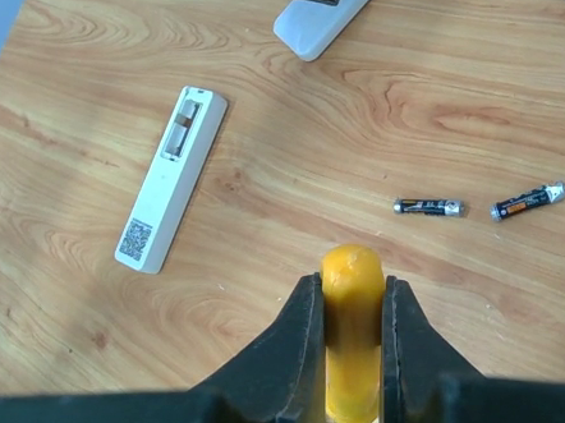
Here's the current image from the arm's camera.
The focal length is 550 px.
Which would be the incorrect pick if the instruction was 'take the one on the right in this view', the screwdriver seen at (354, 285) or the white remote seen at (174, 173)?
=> the white remote
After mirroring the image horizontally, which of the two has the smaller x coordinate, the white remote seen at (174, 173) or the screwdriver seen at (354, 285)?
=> the screwdriver
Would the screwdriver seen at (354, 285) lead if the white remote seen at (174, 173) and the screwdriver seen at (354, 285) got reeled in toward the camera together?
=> yes
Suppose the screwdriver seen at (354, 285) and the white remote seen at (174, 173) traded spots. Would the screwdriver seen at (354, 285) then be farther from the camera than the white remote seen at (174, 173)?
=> yes
